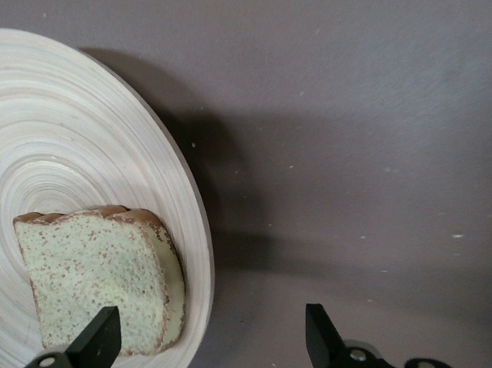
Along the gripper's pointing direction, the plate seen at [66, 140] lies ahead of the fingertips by 3.1in.
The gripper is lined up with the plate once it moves 4.4in to the left and 3.7in up.
